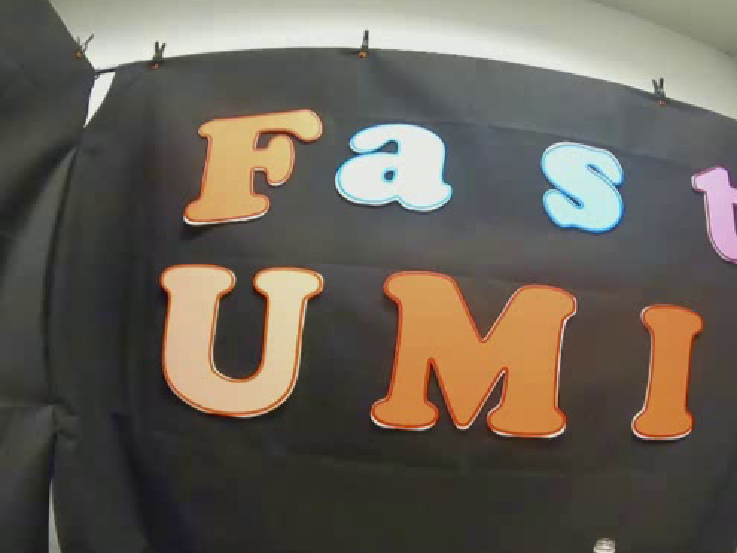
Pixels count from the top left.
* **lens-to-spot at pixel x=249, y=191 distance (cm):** 94.6
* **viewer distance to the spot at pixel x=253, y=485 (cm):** 79.8
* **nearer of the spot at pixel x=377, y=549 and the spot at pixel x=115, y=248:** spot at pixel x=377, y=549
